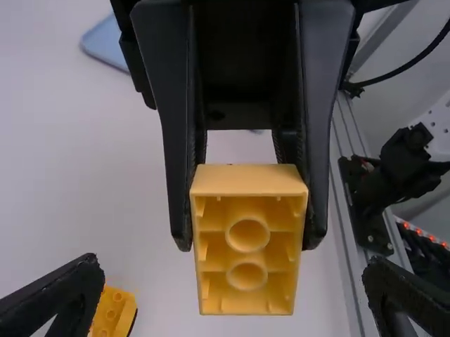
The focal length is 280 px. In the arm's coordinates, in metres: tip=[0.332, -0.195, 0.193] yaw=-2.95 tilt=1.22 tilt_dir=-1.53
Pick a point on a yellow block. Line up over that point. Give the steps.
Yellow block: at (247, 242)
Going straight down, the gripper lands at: (232, 270)
Error right in the image ≈ -0.003 m
Error up in the image ≈ 0.001 m
Image right, in the arm's axes = (cos(yaw), sin(yaw)) = (cos(-2.95), sin(-2.95)) = (-0.982, -0.190)
Image up, in the arm's axes = (-sin(yaw), cos(yaw)) = (0.190, -0.982)
Move = error right × image right + error up × image up = -0.003 × (-0.982, -0.190) + 0.001 × (0.190, -0.982) = (0.003, 0.000) m
Goal = tip + move = (0.332, -0.195) + (0.003, 0.000) = (0.335, -0.195) m
Length of the move = √(0.003² + 0.000²) = 0.003 m
Lined up already (within 0.02 m)? 0.003 < 0.02, so yes
